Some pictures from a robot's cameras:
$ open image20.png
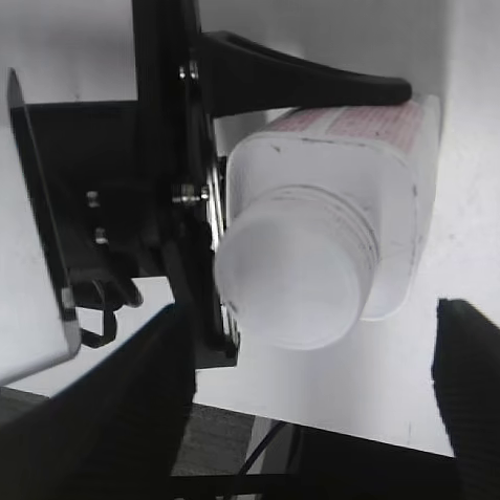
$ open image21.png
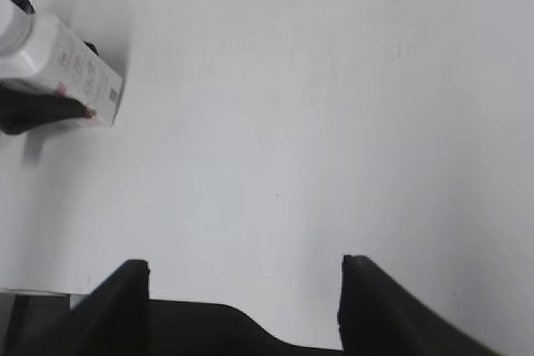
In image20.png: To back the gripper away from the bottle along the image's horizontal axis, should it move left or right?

left

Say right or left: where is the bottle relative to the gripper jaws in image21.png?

left

